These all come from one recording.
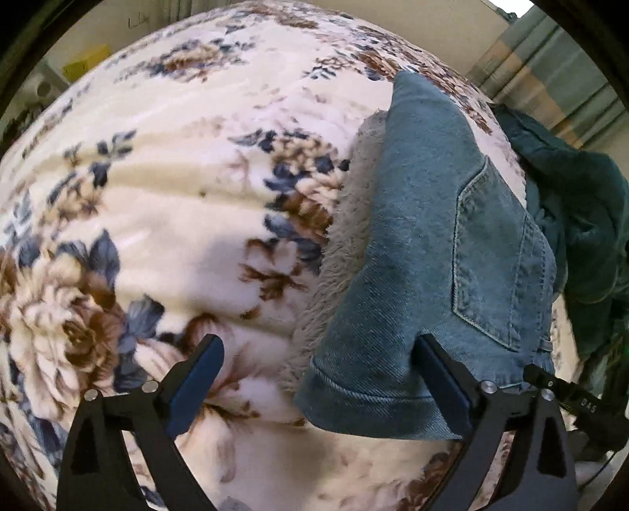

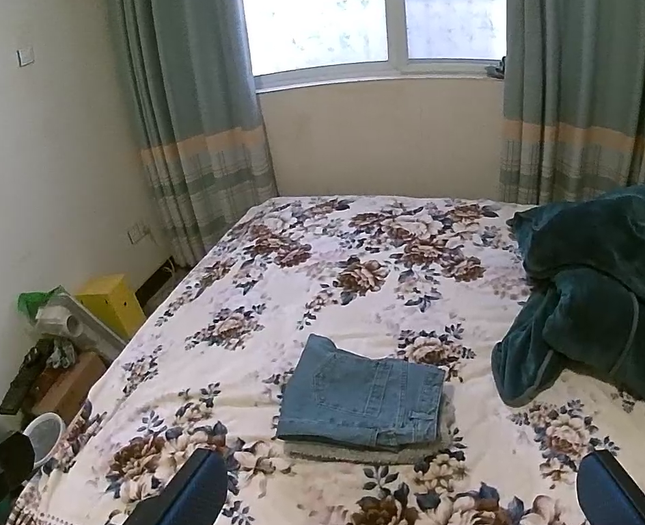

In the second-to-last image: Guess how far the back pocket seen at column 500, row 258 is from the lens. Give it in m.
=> 0.148 meters.
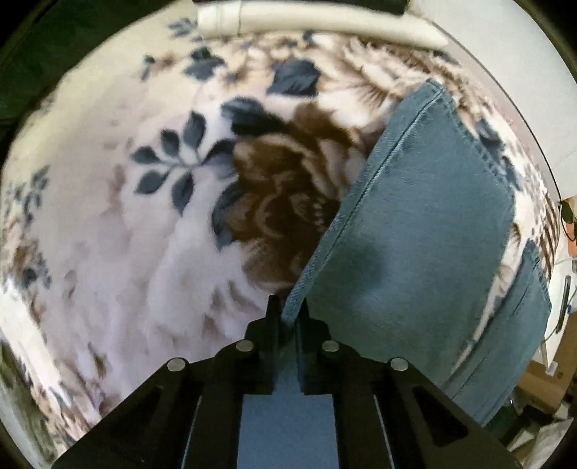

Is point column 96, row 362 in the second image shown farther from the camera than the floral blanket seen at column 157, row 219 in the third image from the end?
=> Yes.
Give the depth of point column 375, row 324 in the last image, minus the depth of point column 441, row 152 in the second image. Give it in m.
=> -1.665 meters.
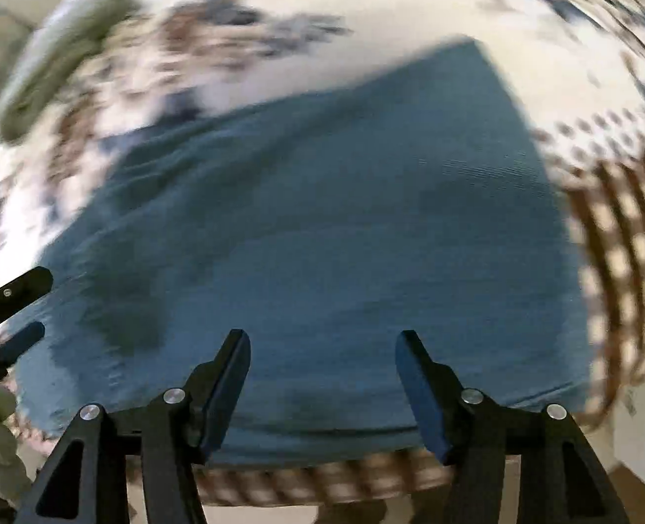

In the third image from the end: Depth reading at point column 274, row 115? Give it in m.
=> 2.012 meters.
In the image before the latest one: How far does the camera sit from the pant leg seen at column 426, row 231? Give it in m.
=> 0.129 meters.
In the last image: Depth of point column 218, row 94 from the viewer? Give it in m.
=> 0.239 meters.
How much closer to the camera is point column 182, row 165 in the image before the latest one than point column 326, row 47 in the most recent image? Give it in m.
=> 0.061 meters.
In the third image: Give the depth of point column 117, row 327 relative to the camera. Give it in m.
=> 0.153 meters.
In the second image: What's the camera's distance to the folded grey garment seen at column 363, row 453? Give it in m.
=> 0.731 meters.
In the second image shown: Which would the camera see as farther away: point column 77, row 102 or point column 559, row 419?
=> Point column 77, row 102.
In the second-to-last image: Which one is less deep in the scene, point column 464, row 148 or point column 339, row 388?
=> Point column 339, row 388.
